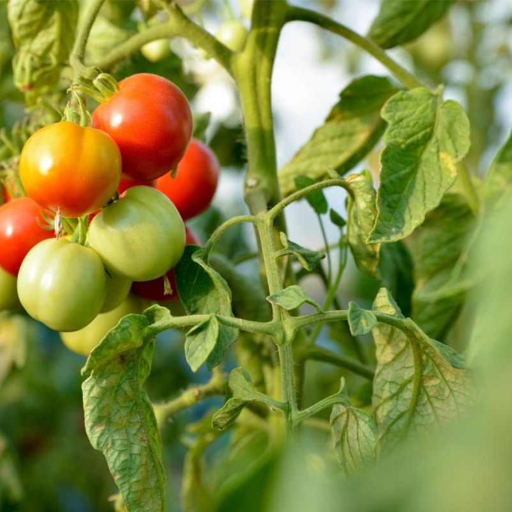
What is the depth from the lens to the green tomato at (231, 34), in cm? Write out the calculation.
Edge pixels: (219, 26), (244, 45)
True size across the line of sight ~ 2.9 cm
Apparent size = sqrt((244 - 219)**2 + (45 - 26)**2) = 31 px
Focal length ~ 660 px
Distance from the camera = focal length * true size / apparent size = 660 * 2.9 / 31 = 61.7 cm
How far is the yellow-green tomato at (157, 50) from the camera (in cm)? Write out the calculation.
Edge pixels: (140, 50), (170, 50)
True size across the line of sight ~ 2.9 cm
Apparent size = 170 - 140 = 30 px
Distance from the camera = focal length * true size / apparent size = 660 * 2.9 / 30 = 63.8 cm
